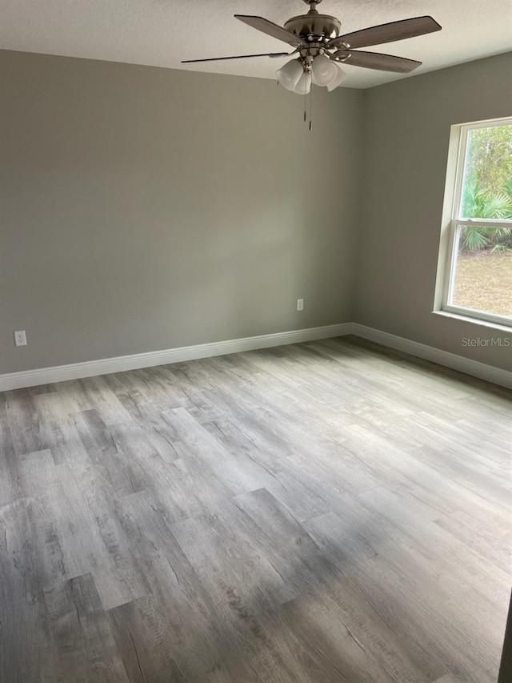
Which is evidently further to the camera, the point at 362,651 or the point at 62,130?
the point at 62,130

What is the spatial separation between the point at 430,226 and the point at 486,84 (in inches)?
44.3

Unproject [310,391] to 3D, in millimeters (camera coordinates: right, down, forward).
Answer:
(415, 387, 3855)

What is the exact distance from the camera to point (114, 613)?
180 cm

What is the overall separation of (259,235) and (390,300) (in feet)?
4.71

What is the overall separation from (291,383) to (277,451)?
113 cm

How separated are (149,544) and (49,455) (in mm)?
1080

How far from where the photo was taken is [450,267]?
4332 millimetres

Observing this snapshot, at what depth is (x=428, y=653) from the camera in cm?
162

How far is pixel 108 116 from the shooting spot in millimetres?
3824

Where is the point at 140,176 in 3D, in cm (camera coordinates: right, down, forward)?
(-93, -133, 404)

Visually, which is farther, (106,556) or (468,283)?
(468,283)

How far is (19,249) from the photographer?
3.72m

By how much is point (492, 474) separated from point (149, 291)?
292 centimetres

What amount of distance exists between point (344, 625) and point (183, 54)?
3571 millimetres

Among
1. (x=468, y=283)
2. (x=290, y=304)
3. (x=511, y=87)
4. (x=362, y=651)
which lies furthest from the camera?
(x=290, y=304)

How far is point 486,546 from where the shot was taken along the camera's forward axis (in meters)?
2.14

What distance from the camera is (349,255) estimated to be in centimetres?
523

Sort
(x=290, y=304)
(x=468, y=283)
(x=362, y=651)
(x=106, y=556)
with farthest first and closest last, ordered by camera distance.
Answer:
(x=290, y=304) → (x=468, y=283) → (x=106, y=556) → (x=362, y=651)

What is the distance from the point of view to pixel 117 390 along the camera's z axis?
3898 millimetres

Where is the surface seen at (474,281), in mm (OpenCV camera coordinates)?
(1828, -501, 4195)

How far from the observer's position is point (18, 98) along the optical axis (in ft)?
11.5

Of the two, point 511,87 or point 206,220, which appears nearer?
point 511,87
